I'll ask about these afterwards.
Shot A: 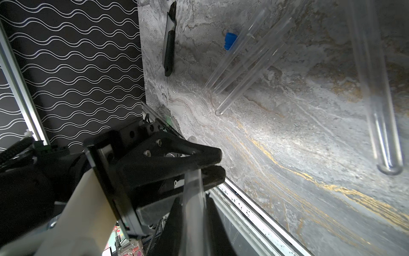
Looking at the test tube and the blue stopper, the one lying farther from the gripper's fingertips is the blue stopper.
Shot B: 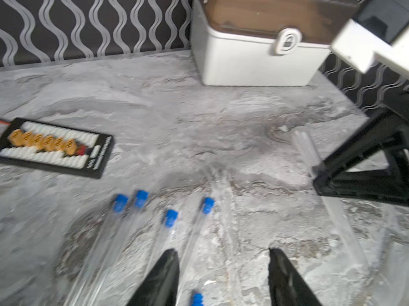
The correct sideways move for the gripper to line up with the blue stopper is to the left.
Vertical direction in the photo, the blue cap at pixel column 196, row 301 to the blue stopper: up.
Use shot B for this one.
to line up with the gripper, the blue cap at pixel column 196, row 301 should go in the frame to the right.
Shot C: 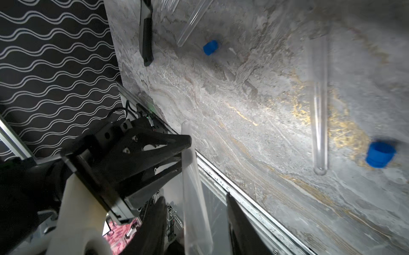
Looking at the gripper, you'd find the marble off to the right in this shot.
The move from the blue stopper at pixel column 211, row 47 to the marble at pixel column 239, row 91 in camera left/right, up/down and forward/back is 1.8 in to the right, 2.5 in down and 0.1 in forward.
